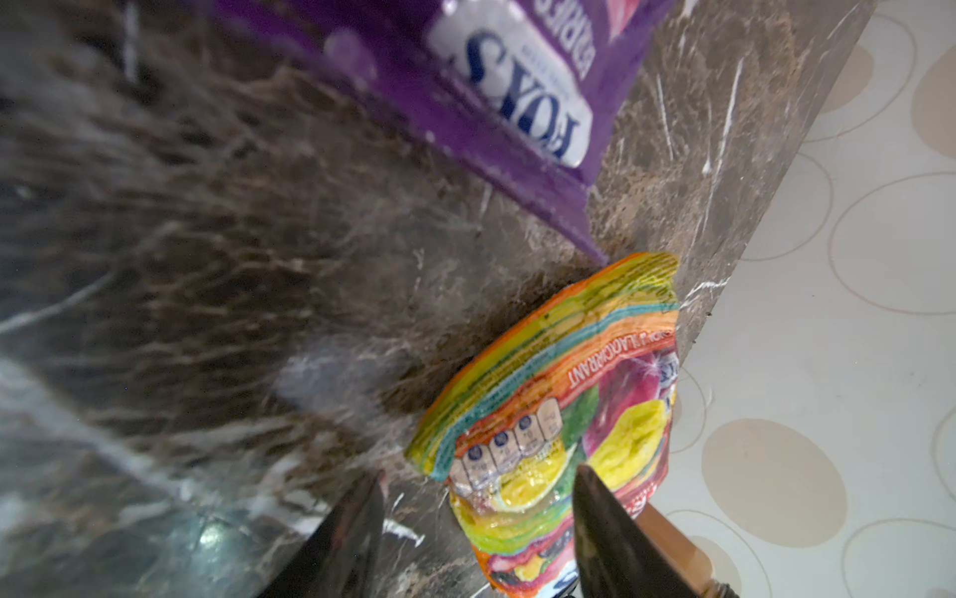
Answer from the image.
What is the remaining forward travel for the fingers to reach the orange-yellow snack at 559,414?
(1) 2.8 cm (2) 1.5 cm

2

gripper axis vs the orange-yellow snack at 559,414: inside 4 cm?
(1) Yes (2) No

1

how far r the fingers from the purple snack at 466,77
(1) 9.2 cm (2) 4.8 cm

1

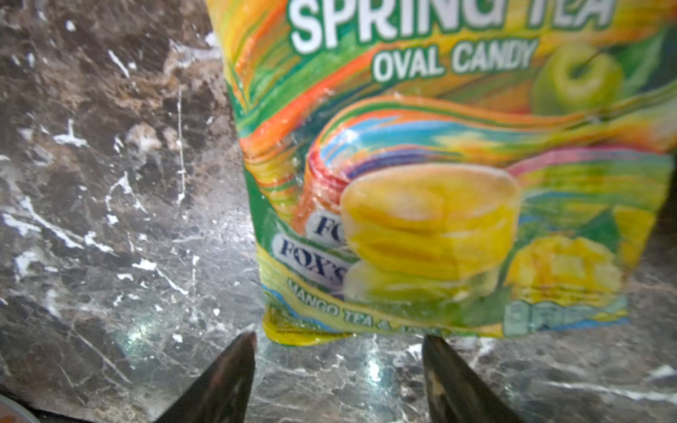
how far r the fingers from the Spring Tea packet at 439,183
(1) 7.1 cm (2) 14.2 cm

1

